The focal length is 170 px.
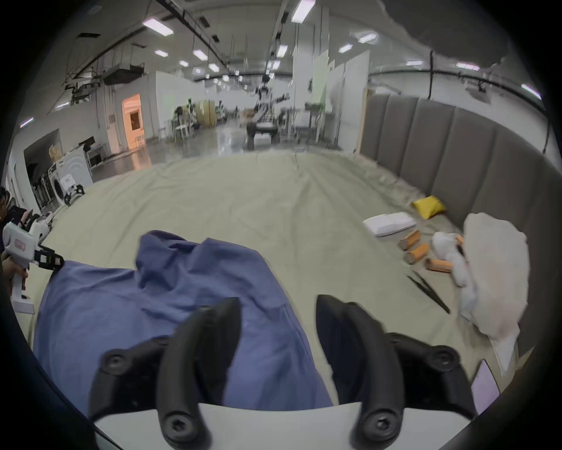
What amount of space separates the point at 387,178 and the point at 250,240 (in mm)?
488

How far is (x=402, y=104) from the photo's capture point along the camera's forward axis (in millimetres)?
408

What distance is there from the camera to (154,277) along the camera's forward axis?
195mm

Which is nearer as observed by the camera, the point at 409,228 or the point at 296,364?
the point at 296,364

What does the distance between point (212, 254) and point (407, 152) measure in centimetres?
69.4

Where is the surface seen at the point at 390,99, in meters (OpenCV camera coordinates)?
(0.456, -0.525, 0.462)

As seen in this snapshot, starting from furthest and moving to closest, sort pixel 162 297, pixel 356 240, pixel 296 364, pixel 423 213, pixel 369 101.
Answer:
pixel 369 101
pixel 423 213
pixel 356 240
pixel 162 297
pixel 296 364

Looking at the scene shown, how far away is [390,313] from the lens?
162mm

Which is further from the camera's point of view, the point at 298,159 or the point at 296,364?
the point at 298,159

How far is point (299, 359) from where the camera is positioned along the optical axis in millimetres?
133

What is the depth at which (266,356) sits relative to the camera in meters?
0.13

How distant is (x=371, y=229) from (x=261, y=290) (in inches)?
8.84

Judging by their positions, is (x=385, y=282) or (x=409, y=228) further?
(x=409, y=228)

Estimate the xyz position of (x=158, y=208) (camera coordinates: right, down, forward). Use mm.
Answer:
(-309, -43, 344)

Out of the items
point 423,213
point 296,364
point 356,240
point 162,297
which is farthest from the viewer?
point 423,213

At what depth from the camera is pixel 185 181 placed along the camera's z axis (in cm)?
45.8

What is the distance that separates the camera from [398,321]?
15.1cm

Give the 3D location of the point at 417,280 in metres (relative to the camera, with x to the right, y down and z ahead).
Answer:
(0.212, 0.085, 0.193)

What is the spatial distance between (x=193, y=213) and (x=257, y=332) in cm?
27.6

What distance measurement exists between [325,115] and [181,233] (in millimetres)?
4139

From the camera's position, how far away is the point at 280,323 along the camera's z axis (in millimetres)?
163

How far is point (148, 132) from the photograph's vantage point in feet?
14.14

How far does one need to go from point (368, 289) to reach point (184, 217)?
358 millimetres
